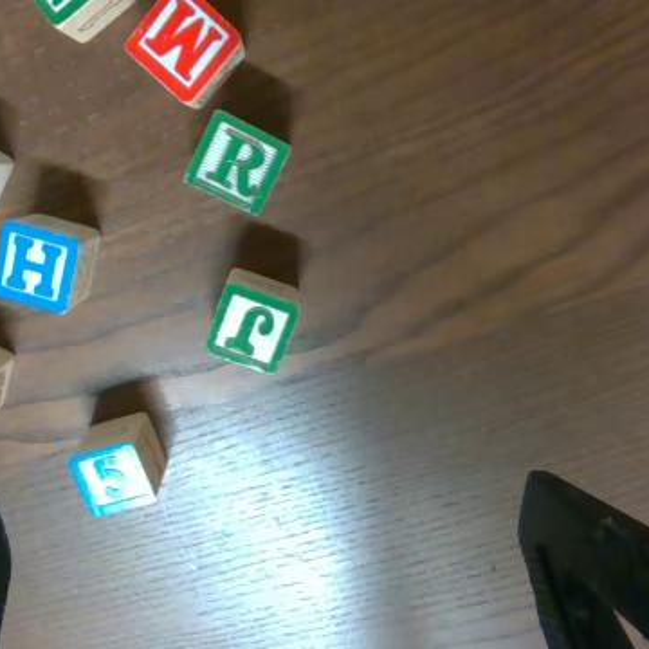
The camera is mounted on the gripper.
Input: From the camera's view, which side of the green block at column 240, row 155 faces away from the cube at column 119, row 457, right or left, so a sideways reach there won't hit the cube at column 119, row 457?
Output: Right
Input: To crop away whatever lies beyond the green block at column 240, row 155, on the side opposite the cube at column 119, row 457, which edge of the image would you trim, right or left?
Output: Right
